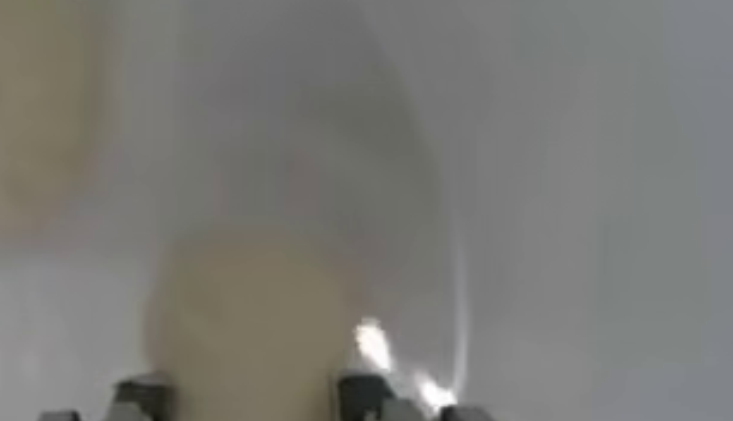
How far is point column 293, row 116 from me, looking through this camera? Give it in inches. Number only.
9.5
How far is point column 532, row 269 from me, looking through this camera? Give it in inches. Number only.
11.8
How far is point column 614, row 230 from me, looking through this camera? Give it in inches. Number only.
12.4
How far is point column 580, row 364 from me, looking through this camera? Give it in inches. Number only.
12.4
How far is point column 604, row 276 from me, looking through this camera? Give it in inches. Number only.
12.4
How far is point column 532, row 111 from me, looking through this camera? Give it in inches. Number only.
11.6
